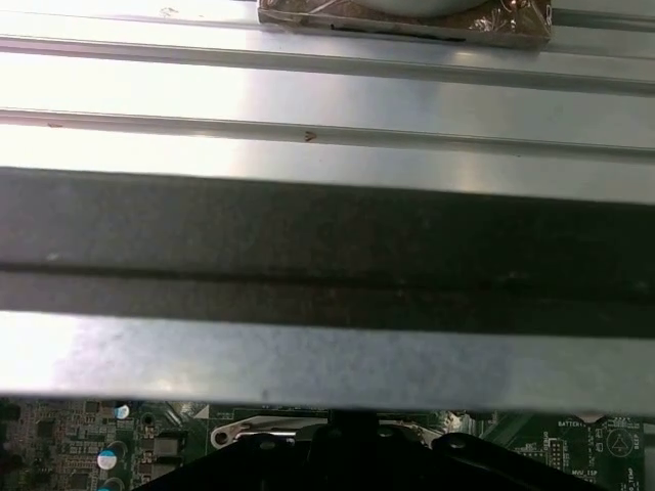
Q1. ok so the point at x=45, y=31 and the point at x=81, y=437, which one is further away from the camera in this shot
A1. The point at x=45, y=31

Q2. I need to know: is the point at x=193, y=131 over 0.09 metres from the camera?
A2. Yes

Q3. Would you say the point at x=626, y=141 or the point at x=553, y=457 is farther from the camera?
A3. The point at x=626, y=141

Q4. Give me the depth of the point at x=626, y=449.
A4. 0.18 metres

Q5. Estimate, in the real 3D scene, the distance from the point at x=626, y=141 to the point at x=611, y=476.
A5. 0.17 metres

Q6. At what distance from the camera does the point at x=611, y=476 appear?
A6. 0.18 metres

